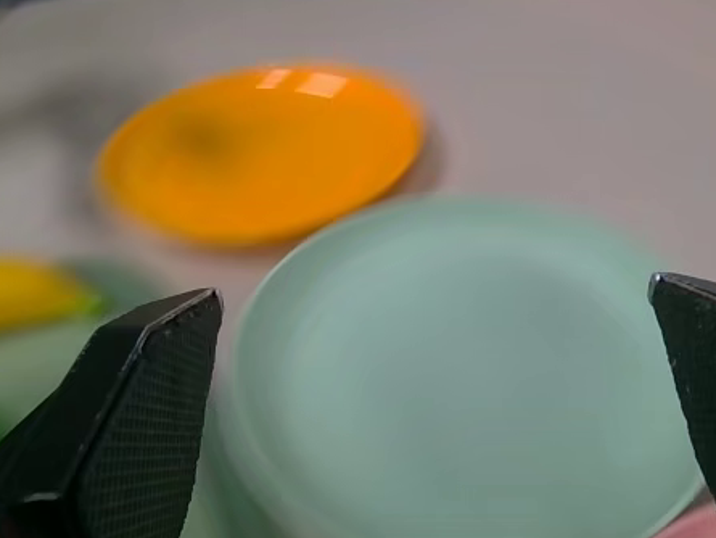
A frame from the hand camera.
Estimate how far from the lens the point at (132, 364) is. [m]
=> about 0.071 metres
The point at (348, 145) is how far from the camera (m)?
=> about 0.413 metres
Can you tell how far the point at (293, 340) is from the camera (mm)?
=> about 284 millimetres
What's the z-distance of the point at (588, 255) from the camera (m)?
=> about 0.312 metres
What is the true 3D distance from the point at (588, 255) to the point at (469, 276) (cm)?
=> about 6.1 centimetres
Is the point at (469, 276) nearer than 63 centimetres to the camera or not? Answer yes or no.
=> yes
